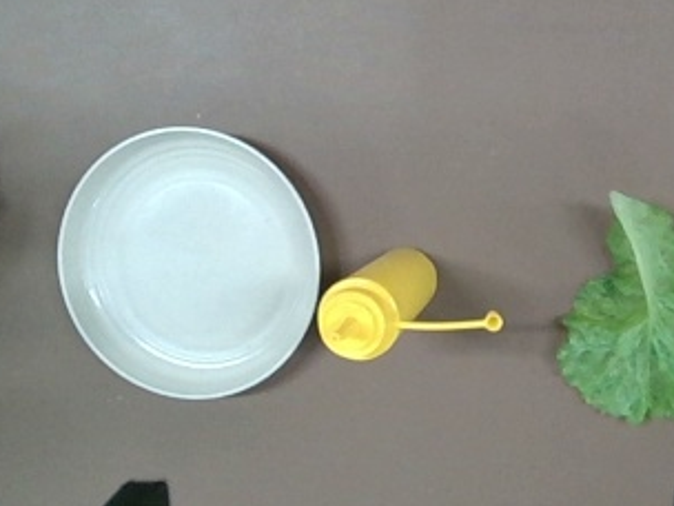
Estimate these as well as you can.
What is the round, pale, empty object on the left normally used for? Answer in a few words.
Serving or holding food
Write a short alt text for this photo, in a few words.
Plate, yellow squeeze bottle and green leaf
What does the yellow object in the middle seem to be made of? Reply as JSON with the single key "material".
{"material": "plastic"}
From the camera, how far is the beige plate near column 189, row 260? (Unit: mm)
667
